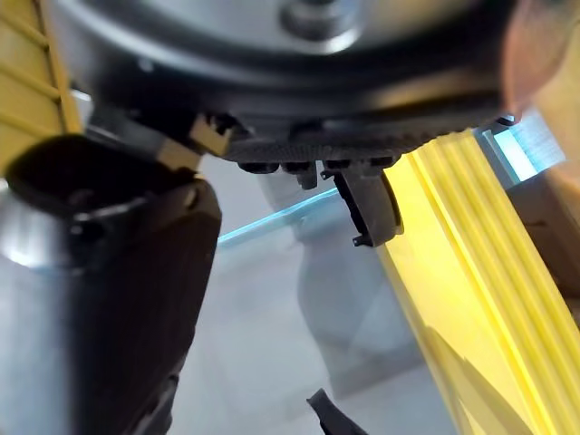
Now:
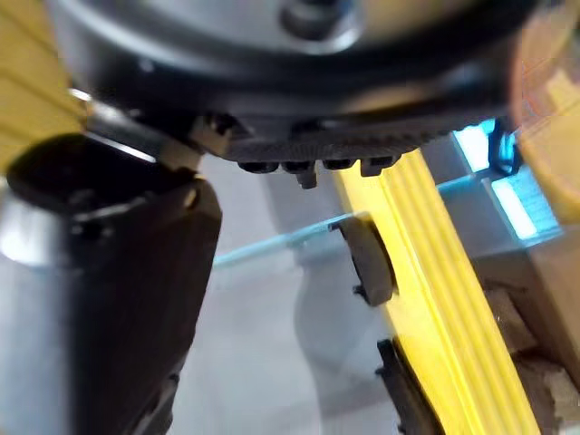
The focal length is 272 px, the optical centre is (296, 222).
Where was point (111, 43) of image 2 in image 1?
on the gripper
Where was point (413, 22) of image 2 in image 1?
on the gripper
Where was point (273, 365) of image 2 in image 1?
[280, 346]
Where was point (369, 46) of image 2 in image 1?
on the gripper
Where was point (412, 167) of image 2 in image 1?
hidden
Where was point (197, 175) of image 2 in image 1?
on the gripper
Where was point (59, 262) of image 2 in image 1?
on the gripper
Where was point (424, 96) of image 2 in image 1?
on the gripper
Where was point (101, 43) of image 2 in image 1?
on the gripper
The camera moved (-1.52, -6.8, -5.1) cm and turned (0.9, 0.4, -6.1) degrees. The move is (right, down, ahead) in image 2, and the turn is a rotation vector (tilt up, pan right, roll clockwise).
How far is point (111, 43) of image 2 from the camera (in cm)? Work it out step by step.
Same point in image 1: it moves with the camera, so can't triangulate
Depth ≈ 4.4 cm
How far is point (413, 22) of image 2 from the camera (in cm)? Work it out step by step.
Same point in image 1: it moves with the camera, so can't triangulate
Depth ≈ 4.3 cm
